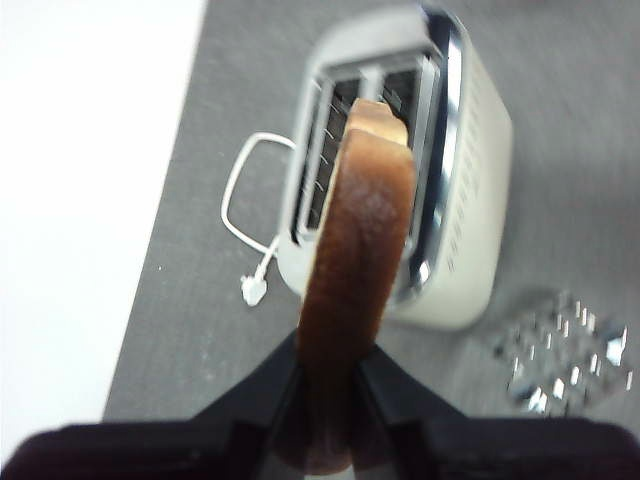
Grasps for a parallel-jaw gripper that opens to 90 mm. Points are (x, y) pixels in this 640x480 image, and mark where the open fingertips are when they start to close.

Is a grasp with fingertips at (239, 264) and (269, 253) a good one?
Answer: No

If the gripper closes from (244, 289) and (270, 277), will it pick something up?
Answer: Yes

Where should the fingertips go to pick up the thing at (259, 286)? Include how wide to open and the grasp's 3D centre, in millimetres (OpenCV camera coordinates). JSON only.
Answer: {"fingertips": [[239, 291], [275, 279]], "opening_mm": 68, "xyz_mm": [-101, 64, 646]}

